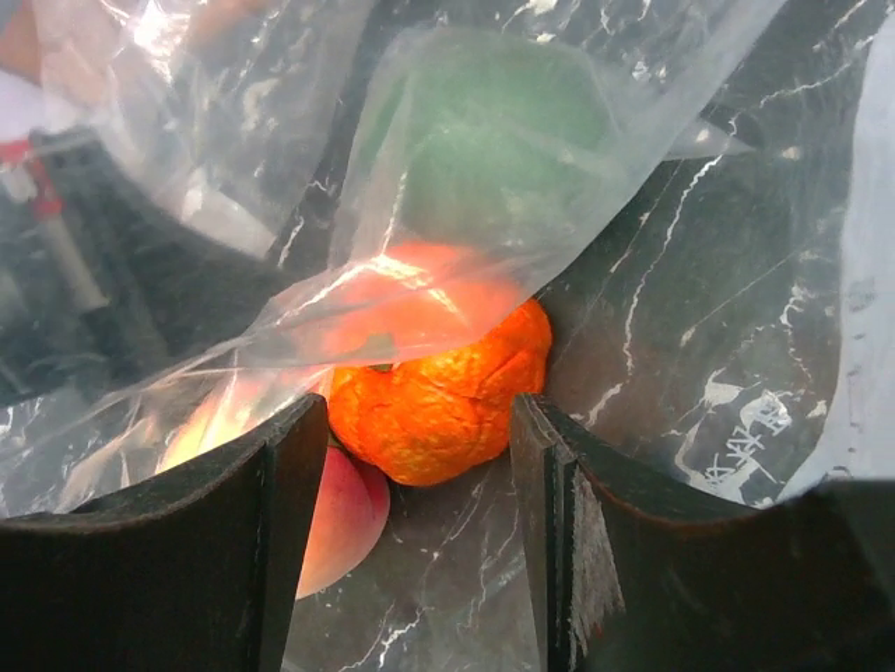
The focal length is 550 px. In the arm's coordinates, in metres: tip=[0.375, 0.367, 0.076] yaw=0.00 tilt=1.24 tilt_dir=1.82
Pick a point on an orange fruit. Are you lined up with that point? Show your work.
Orange fruit: pixel (441, 399)
Where the gripper would land if lowered vertically: (461, 412)
Offset right in the image: about -0.005 m
Offset up in the image: about 0.004 m
Image right, in the arm's axes = (cos(yaw), sin(yaw)) = (cos(0.00), sin(0.00)) = (1.000, 0.000)
Image up, in the arm's axes = (-sin(yaw), cos(yaw)) = (0.000, 1.000)
Move = offset right * image right + offset up * image up = -0.005 * (1.000, 0.000) + 0.004 * (0.000, 1.000) = (-0.005, 0.004) m
Goal = tip + move = (0.375, 0.367) + (-0.005, 0.004) = (0.370, 0.371) m
Distance to move = sqrt((-0.005)^2 + 0.004^2) = 0.006 m
Lined up (within 0.02 m)? 0.006 < 0.02, so yes
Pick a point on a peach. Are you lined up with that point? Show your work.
Peach: pixel (336, 511)
Where the gripper would land if lowered vertically: (461, 412)
Offset right in the image: about -0.043 m
Offset up in the image: about -0.029 m
Image right, in the arm's axes = (cos(yaw), sin(yaw)) = (cos(0.00), sin(0.00)) = (1.000, 0.000)
Image up, in the arm's axes = (-sin(yaw), cos(yaw)) = (0.000, 1.000)
Move = offset right * image right + offset up * image up = -0.043 * (1.000, 0.000) + (-0.029) * (0.000, 1.000) = (-0.043, -0.029) m
Goal = tip + move = (0.375, 0.367) + (-0.043, -0.029) = (0.332, 0.338) m
Distance to move = sqrt((-0.043)^2 + (-0.029)^2) = 0.052 m
Lined up (within 0.02 m)? 0.052 >= 0.02, so no
